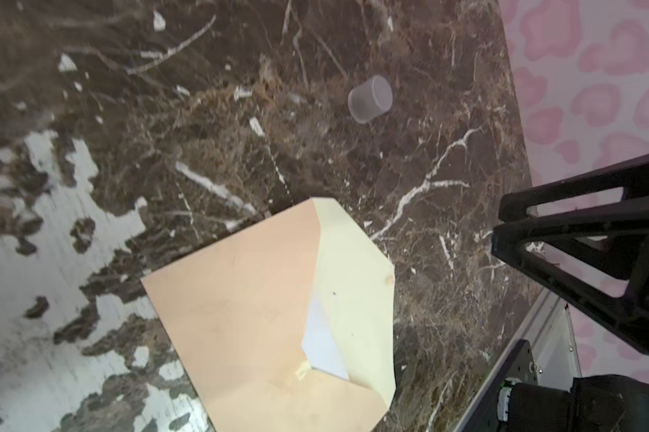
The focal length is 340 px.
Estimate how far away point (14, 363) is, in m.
0.134
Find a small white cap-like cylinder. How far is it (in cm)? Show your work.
Pixel: (369, 99)
Opposite edges: (350, 111), (390, 87)
Apparent span = √((390 - 350)² + (111 - 87)²) = 47 px
Actual span ≈ 3.4 cm
Distance from the camera = focal length · actual span / apparent span = 340 · 3.4 / 47 = 24.6 cm
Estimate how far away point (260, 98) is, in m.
0.215
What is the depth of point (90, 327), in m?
0.151
